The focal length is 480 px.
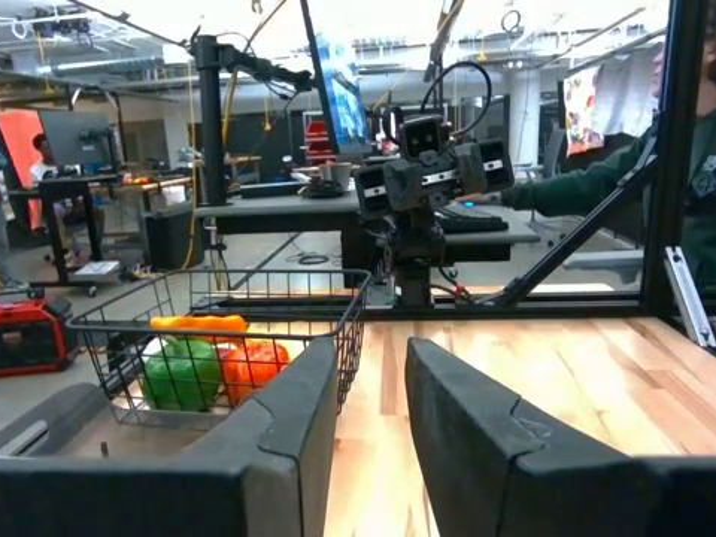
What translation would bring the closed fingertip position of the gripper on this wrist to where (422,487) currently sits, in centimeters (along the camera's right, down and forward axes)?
(4.8, 15.4, 27.6)

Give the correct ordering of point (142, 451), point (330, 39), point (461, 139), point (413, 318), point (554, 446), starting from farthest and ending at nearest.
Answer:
point (330, 39) → point (413, 318) → point (461, 139) → point (142, 451) → point (554, 446)

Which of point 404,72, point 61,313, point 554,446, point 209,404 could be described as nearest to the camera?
point 554,446

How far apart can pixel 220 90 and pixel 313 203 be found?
34.6 centimetres

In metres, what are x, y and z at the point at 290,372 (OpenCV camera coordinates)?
(-0.012, 0.019, 0.086)

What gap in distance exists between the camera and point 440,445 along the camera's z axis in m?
0.083

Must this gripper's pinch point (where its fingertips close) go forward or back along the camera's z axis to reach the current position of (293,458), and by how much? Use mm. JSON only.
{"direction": "back", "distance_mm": 53}

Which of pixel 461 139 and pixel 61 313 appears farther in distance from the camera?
pixel 61 313

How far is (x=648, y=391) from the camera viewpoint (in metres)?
0.508

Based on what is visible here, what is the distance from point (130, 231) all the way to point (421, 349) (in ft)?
14.298

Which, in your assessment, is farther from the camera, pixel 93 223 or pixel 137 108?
pixel 137 108

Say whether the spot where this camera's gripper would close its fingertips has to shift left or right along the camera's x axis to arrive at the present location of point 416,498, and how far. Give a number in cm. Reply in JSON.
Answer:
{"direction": "right", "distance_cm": 4.2}

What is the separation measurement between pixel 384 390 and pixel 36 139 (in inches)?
150.52

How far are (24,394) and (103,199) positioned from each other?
2035 mm

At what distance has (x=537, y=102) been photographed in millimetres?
4321

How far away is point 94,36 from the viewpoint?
4.322 m

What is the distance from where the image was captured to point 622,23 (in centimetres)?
403.7

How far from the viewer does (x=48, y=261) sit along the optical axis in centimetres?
381.2

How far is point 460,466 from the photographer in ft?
0.247

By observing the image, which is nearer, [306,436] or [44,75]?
[306,436]

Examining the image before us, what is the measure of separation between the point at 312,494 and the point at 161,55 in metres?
5.211

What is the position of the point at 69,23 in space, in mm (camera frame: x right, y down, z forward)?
(-2632, -2240, 4227)

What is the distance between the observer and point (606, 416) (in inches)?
18.51

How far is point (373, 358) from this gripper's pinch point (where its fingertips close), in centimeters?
50.6

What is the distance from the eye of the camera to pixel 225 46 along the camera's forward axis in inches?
42.39

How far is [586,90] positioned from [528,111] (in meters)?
0.721

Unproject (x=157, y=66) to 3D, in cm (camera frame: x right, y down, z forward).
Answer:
(-192.3, -193.7, 451.0)
